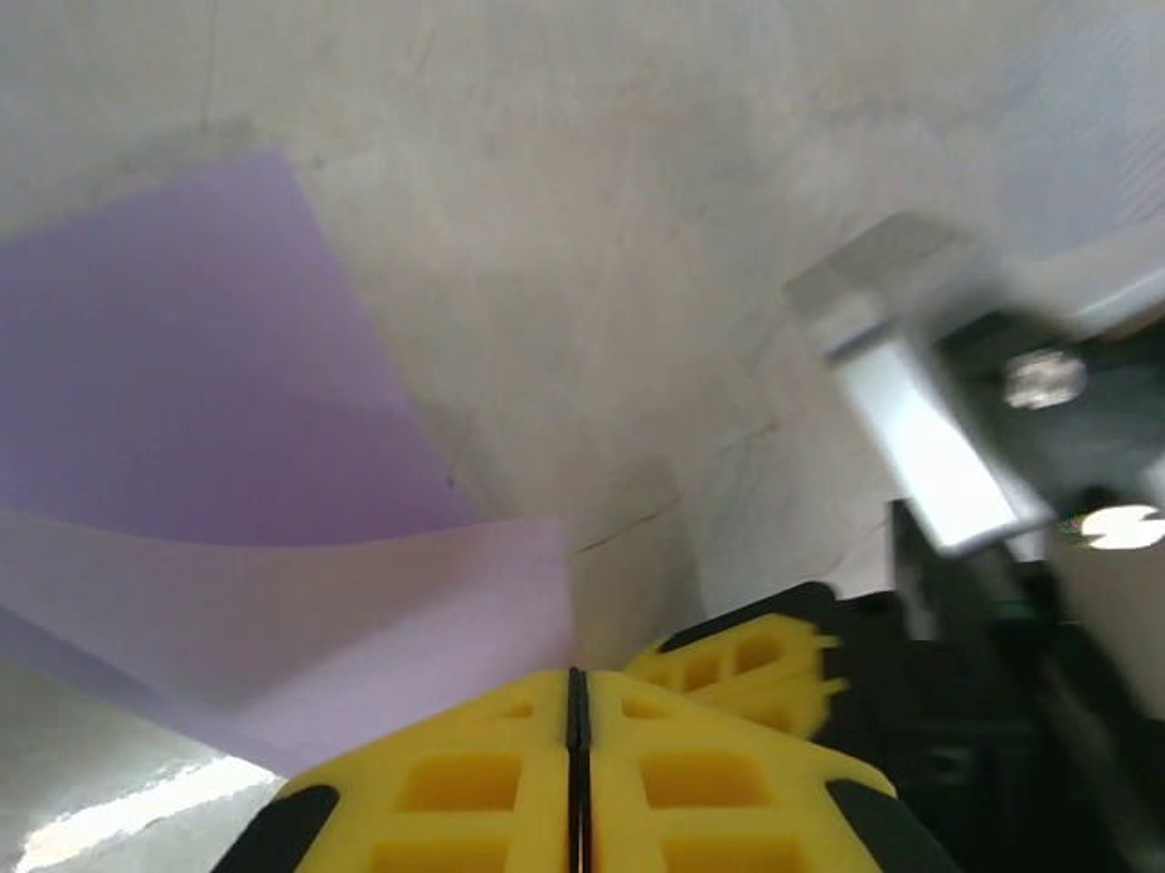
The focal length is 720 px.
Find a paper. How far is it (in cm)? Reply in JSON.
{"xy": [201, 386], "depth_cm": 10.0}
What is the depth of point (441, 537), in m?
0.126
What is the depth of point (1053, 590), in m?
0.122
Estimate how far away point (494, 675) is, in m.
0.136
